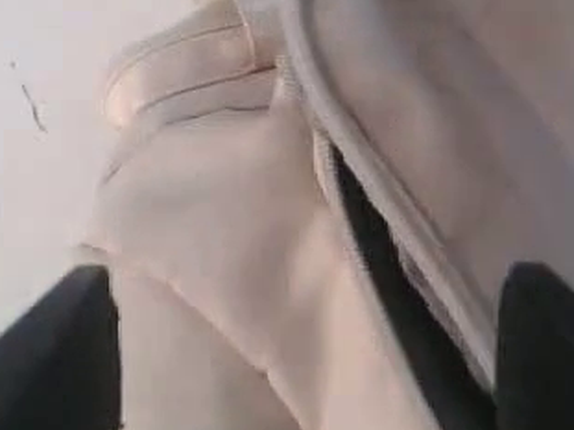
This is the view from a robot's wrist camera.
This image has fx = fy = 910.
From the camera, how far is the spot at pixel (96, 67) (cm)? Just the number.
42.7
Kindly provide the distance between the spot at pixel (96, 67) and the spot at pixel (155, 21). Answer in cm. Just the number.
3.6
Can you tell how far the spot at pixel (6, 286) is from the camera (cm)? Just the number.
39.9
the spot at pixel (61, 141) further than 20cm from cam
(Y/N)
Y
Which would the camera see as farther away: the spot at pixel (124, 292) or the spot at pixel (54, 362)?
spot at pixel (124, 292)
